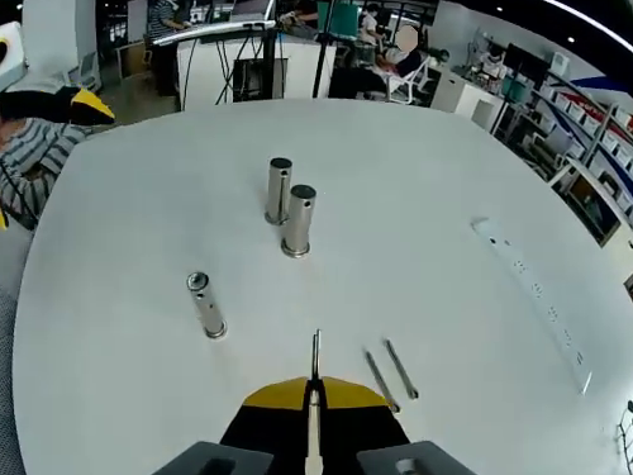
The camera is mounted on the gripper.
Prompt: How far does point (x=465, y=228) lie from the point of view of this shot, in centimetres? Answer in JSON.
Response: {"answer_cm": 32.1}

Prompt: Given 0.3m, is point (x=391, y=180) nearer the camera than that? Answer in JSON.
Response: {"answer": false}

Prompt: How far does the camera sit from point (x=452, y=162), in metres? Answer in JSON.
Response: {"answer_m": 0.464}

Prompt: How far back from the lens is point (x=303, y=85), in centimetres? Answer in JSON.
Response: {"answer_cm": 179.9}

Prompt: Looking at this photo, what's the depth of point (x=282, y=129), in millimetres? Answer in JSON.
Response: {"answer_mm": 419}

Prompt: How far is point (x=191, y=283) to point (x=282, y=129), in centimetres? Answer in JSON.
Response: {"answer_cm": 35.1}

